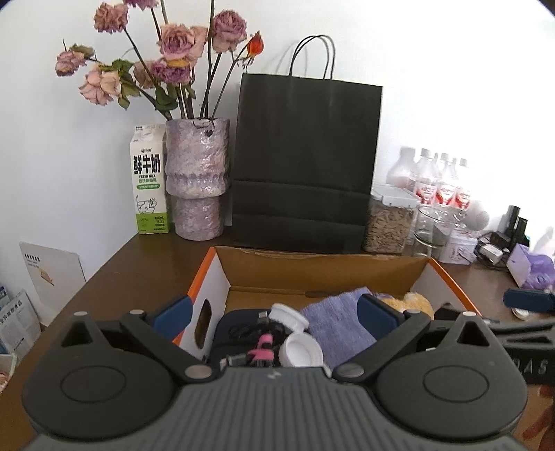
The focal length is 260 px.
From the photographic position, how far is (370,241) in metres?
0.505

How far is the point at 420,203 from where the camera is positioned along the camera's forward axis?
505 millimetres

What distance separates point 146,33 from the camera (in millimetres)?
425

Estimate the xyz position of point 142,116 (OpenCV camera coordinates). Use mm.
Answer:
(-318, -278, 517)

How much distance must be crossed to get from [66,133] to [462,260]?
109.4cm

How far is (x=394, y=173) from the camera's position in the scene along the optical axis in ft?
1.811

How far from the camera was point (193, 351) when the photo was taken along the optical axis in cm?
21.6

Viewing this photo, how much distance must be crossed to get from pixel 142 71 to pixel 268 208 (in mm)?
376

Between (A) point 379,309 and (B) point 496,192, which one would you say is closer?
(A) point 379,309

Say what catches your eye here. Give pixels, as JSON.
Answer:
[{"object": "dark pouch", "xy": [239, 319]}]

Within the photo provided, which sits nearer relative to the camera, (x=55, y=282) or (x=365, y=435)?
(x=365, y=435)

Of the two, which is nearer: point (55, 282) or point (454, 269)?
point (454, 269)

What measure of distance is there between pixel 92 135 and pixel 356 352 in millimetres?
751

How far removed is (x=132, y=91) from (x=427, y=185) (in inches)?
24.68

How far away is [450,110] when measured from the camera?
18.70 inches

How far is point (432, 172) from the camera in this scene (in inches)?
19.98

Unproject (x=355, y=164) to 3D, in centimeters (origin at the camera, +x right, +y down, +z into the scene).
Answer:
(14.1, -12.0, 43.6)

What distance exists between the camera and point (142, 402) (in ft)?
0.141
